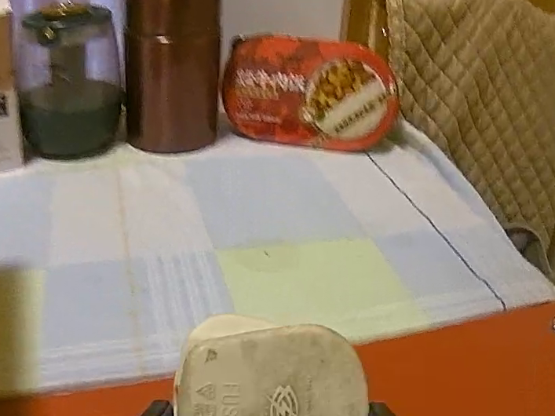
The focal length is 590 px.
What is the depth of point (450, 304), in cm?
47.5
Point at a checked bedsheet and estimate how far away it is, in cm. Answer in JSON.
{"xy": [256, 213], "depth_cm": 56.6}
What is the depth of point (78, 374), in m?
0.38
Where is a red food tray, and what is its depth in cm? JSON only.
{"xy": [315, 95], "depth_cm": 66.7}
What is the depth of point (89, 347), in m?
0.40
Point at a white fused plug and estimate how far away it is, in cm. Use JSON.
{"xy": [272, 405], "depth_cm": 13.9}
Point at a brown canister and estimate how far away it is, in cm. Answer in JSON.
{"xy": [173, 63], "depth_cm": 60.3}
